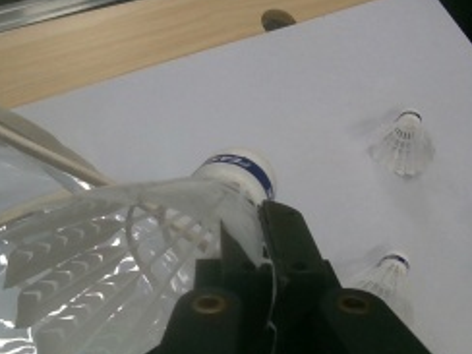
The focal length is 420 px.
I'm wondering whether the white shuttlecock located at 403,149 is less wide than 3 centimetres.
No
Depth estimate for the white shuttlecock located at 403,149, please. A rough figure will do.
Maybe 48 centimetres.
